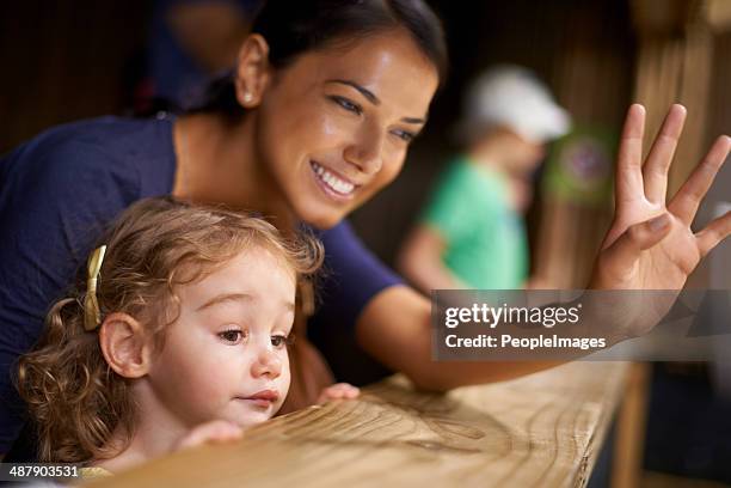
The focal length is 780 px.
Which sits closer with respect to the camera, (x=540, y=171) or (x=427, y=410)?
(x=427, y=410)

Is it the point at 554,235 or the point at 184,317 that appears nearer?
the point at 184,317

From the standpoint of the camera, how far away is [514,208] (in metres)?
2.38

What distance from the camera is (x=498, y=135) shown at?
2352 mm

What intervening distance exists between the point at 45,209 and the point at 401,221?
2.35 m

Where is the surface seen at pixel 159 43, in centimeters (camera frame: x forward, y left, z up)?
(238, 63, 61)

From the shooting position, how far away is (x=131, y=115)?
1.14 meters

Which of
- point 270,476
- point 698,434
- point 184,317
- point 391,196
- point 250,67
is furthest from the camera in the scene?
point 391,196

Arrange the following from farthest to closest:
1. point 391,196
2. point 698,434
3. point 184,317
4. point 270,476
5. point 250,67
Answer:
point 391,196 → point 698,434 → point 250,67 → point 184,317 → point 270,476

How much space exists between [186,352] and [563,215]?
2321 millimetres

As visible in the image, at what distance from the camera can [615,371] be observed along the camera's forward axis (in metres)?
1.26

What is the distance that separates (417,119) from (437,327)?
0.81 ft

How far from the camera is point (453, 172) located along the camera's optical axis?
2232 mm

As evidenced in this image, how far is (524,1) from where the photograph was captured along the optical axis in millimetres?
3123

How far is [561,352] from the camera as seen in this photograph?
2.45 feet

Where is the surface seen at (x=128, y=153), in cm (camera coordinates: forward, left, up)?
(87, 26, 10)

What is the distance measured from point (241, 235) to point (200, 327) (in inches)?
4.0

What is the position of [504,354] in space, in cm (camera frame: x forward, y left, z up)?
(84, -15, -12)

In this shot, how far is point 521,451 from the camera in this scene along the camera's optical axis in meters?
0.57

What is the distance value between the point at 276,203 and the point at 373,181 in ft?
0.40

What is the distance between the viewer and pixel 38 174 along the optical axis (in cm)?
82

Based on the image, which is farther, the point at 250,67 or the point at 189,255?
the point at 250,67

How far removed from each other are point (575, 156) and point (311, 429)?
8.01 feet
